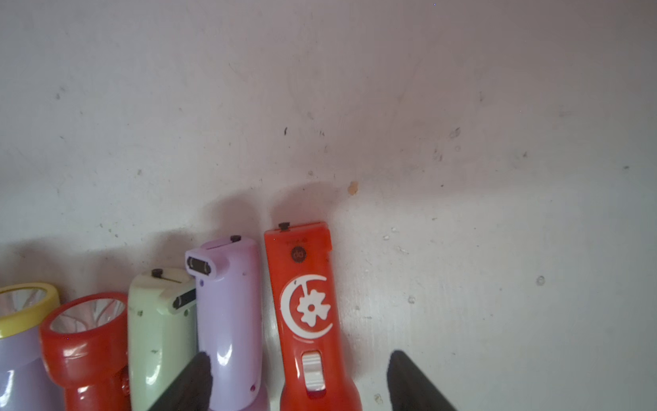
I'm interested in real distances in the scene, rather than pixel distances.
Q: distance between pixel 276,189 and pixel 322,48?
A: Taking depth into account, pixel 276,189 and pixel 322,48 are 7.9 cm apart.
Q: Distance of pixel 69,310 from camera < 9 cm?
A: no
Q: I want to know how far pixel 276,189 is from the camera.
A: From the lens, pixel 276,189 is about 16.0 cm away.
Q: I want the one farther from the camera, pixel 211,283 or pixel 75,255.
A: Seen from the camera, of pixel 211,283 and pixel 75,255 the further one is pixel 75,255.
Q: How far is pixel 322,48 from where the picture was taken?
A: The range from the camera to pixel 322,48 is 15.2 cm.
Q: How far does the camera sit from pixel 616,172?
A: The distance from the camera to pixel 616,172 is 17.2 cm.
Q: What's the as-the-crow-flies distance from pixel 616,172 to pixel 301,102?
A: The distance separating pixel 616,172 and pixel 301,102 is roughly 18.4 cm.
